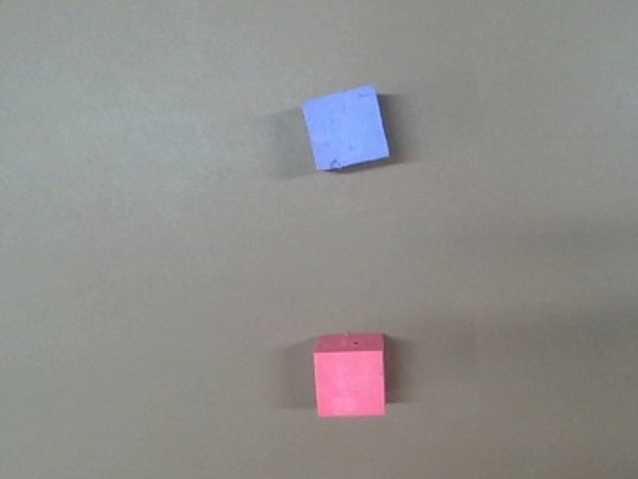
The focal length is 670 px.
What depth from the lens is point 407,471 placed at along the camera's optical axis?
2.103ft

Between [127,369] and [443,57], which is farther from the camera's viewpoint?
[127,369]

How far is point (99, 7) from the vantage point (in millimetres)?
628

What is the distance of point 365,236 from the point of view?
624 mm

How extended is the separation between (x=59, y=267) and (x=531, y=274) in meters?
0.446

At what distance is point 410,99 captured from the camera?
0.609 metres

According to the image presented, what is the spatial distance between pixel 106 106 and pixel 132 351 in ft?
0.759

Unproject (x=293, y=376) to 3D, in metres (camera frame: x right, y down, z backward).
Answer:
(-0.024, 0.132, -0.643)

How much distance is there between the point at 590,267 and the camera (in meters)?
0.607

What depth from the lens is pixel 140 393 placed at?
25.92 inches

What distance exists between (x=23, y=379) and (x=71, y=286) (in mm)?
108

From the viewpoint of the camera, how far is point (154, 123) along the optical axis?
63.2cm

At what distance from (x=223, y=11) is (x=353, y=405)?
0.369 metres

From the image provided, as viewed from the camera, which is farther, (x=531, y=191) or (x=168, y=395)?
(x=168, y=395)

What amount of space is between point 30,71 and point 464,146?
40.2 cm

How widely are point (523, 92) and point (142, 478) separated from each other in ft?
1.707

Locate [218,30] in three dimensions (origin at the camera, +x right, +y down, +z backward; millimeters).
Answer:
(-89, -187, -619)

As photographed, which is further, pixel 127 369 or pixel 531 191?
pixel 127 369

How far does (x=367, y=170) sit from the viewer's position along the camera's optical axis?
619 mm

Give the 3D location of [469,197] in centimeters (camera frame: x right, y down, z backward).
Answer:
(13.9, -3.8, -61.2)

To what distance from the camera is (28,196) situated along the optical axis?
0.650 metres
